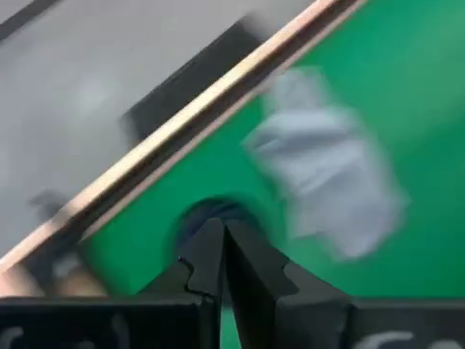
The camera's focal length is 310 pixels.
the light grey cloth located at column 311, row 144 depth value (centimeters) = 43.3
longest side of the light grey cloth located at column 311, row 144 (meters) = 0.295
